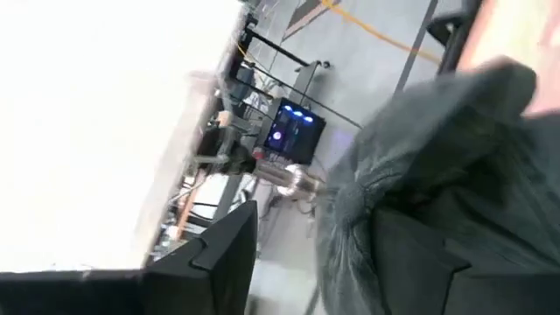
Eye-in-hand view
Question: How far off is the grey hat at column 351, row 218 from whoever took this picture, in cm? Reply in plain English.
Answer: The distance from the camera to the grey hat at column 351, row 218 comes out to 9.4 cm.

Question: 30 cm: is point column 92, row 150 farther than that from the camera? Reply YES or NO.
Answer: NO.

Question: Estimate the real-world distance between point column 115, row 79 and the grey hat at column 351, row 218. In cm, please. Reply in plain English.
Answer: Going straight from point column 115, row 79 to the grey hat at column 351, row 218 covers 13.5 cm.

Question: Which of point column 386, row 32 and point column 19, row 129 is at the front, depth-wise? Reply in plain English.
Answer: Of point column 386, row 32 and point column 19, row 129, nearest the camera position is point column 19, row 129.

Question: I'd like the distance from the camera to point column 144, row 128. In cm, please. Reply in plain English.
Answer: The camera sees point column 144, row 128 at a depth of 15.1 cm.

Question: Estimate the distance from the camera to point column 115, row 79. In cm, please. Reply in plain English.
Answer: The z-distance from the camera to point column 115, row 79 is 14.5 cm.

